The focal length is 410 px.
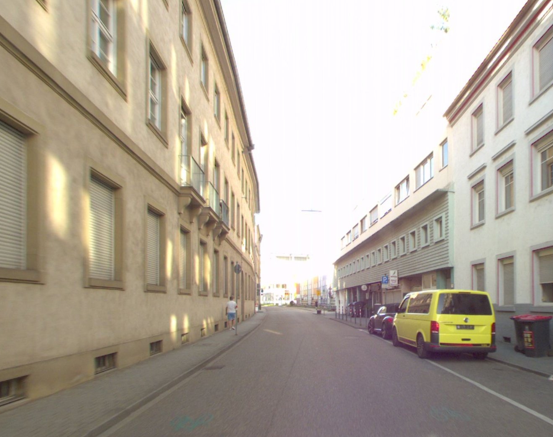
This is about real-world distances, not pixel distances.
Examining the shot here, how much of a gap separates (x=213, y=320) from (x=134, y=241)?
943 centimetres

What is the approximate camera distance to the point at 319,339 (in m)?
15.5

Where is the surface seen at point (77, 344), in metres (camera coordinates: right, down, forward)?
(-3.47, 2.25, 7.59)

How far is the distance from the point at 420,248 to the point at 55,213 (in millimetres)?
17692

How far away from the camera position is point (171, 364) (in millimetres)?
9633

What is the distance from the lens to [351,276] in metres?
40.7

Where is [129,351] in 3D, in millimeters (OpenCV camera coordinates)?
(-3289, 3015, 9532)

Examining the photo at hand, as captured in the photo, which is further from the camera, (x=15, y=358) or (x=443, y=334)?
(x=443, y=334)

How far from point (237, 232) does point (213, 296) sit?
31.2ft

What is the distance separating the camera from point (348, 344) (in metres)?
13.8

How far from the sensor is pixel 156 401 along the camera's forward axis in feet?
21.0

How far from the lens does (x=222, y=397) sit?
6490mm

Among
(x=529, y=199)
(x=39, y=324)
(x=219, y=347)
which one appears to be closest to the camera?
(x=39, y=324)

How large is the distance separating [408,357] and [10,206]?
8.99m

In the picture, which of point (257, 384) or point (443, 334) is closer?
point (257, 384)

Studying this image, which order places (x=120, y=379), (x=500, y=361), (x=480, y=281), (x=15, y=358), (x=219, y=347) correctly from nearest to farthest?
(x=15, y=358)
(x=120, y=379)
(x=500, y=361)
(x=219, y=347)
(x=480, y=281)

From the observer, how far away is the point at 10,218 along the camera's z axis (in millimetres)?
6647

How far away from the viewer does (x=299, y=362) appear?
9.73 metres

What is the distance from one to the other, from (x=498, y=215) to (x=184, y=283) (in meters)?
11.2

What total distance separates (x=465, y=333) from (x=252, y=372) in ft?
17.9

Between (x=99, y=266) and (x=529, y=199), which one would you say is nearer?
(x=99, y=266)

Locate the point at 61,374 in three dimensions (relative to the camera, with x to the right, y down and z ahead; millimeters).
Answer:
(-3489, 2556, 6996)

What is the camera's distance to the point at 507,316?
12016mm
